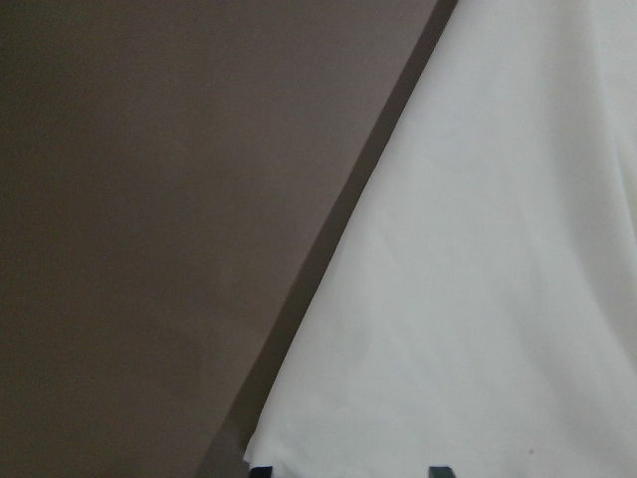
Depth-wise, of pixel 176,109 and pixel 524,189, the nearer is pixel 176,109.
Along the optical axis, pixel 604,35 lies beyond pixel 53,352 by eleven centimetres.
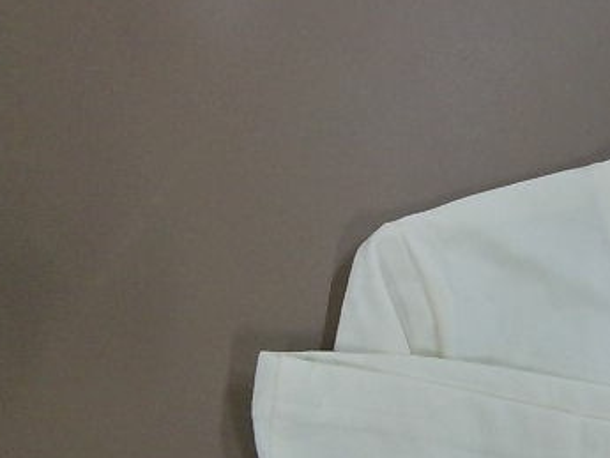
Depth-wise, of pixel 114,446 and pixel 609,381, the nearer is pixel 114,446.
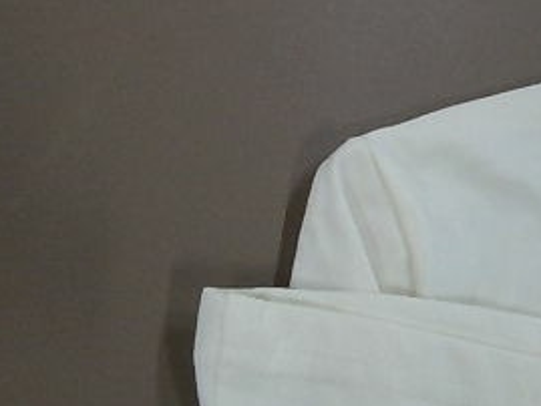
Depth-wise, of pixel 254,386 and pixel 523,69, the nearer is pixel 254,386.
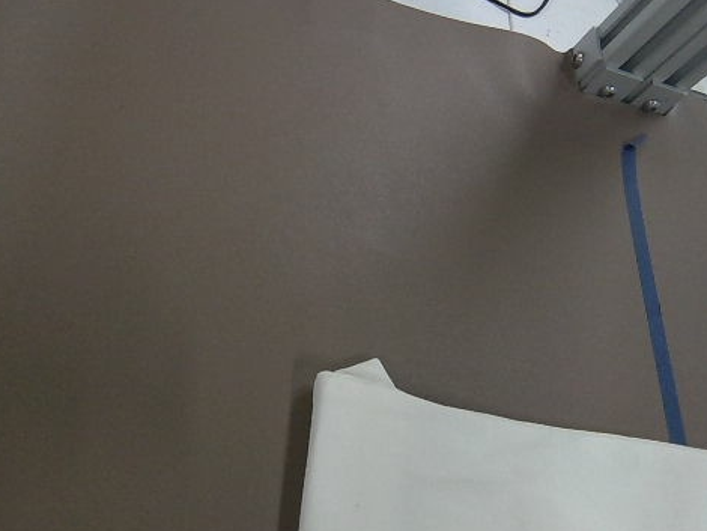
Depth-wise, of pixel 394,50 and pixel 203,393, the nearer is pixel 203,393.
